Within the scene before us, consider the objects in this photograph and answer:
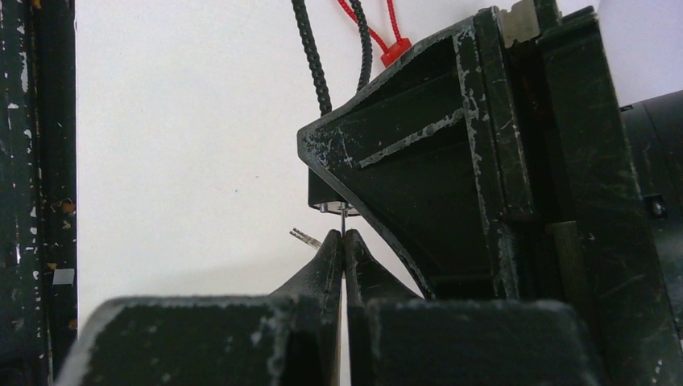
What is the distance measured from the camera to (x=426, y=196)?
99 millimetres

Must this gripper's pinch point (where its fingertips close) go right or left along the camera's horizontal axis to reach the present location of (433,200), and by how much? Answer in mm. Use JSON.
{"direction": "right", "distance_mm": 26}

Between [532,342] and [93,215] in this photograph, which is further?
[93,215]

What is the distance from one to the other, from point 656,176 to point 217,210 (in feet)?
0.979

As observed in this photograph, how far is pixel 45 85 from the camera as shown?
0.226 metres

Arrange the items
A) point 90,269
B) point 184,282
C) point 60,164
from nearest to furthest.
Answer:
point 60,164 → point 90,269 → point 184,282

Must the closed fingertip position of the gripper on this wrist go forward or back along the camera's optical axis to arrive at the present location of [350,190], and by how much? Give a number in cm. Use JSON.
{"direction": "back", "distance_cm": 3.1}

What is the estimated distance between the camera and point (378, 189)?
111mm

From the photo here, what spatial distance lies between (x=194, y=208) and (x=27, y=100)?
0.129m

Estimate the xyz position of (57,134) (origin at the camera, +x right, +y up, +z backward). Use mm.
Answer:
(-197, 40, -235)

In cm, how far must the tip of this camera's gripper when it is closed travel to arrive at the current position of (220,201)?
19.3

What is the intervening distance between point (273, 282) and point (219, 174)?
12.9cm

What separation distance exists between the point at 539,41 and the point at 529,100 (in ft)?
0.049

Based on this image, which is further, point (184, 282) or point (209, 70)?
point (184, 282)

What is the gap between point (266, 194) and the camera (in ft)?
1.086

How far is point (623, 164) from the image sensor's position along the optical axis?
61 millimetres

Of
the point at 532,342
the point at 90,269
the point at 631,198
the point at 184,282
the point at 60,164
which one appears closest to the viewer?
the point at 532,342

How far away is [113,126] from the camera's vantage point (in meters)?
0.250

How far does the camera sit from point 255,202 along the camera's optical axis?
1.073ft

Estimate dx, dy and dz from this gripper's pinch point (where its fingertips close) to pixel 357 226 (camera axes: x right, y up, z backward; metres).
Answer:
(0.015, -0.021, -0.257)

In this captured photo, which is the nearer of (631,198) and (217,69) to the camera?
(631,198)

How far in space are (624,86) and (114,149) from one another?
715 millimetres

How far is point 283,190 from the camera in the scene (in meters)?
0.340

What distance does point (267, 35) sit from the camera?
293mm

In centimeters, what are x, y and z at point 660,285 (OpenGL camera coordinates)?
(5.2, -1.5, -5.6)

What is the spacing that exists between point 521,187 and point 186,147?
270 millimetres

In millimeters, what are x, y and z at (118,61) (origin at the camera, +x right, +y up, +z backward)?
(-159, 93, -242)
